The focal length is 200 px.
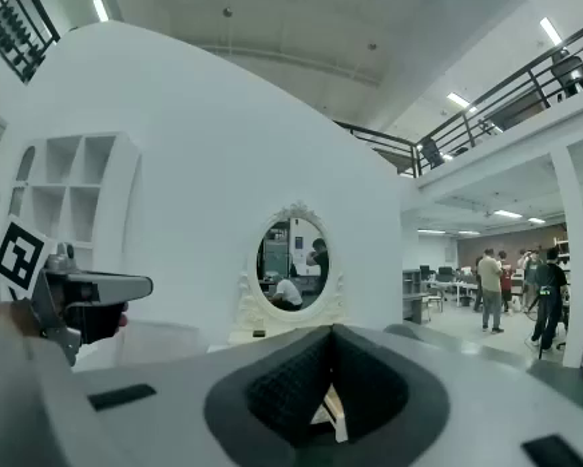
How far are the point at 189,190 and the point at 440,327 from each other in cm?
486.9

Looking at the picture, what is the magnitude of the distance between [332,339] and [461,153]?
12.137ft

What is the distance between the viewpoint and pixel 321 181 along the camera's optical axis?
4.230 feet

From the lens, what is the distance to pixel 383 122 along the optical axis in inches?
178.47

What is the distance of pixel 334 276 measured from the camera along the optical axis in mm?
1224

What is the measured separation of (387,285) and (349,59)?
15.908 feet

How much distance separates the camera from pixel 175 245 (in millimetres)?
1082

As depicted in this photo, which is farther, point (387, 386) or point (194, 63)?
point (194, 63)

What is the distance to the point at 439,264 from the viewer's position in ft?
16.93

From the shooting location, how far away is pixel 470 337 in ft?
8.17

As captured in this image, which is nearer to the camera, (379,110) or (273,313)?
(273,313)

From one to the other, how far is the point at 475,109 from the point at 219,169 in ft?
12.25

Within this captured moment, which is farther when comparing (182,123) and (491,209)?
(491,209)

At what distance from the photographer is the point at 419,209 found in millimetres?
3678

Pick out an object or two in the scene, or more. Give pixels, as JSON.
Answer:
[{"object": "mirror", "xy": [294, 264]}]

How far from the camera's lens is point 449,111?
12.377 feet

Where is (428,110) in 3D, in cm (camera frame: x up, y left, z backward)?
(326.1, -342.5, -396.4)

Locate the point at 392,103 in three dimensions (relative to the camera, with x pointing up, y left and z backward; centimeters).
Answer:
(320.7, -233.7, -398.7)
